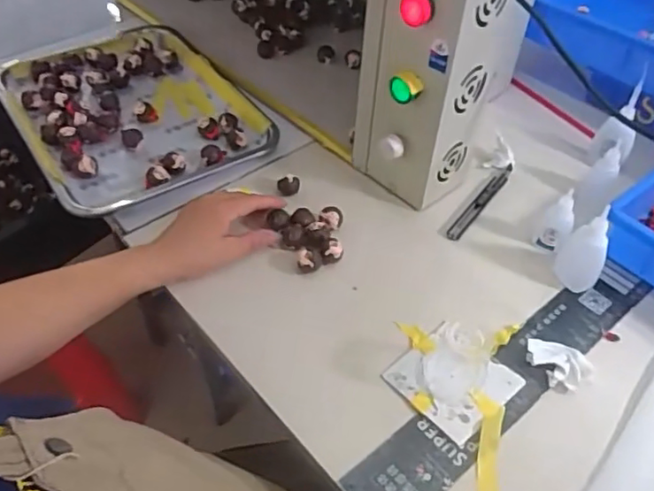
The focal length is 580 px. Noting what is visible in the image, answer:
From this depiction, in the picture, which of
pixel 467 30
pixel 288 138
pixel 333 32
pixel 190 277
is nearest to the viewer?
pixel 467 30

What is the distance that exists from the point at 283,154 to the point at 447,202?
20.5 centimetres

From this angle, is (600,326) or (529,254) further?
(529,254)

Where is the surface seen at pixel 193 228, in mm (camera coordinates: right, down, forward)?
(-130, -16, 569)

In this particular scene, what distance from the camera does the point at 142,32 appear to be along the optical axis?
0.87 metres

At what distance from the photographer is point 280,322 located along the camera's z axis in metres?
0.55

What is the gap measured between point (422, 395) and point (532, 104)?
1.693 feet

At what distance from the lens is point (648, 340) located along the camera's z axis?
546 millimetres

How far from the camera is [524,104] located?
2.724ft

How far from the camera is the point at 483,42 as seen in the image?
54.0 cm

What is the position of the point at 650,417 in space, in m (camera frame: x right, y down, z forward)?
(0.275, 0.146, 0.487)

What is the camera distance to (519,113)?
819 millimetres

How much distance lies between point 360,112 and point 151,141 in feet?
0.87

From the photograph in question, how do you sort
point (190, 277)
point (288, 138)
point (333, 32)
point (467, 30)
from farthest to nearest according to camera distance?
point (333, 32) → point (288, 138) → point (190, 277) → point (467, 30)

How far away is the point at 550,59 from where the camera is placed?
823 mm

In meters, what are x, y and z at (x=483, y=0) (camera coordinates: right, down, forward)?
(0.134, -0.209, 0.499)

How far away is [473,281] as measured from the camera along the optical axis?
591 millimetres

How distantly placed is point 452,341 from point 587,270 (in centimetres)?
16.0

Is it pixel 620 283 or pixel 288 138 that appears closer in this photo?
pixel 620 283

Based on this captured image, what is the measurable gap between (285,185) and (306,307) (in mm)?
161

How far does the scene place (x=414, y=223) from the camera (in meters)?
0.65

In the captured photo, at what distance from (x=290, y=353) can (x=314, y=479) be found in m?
0.12
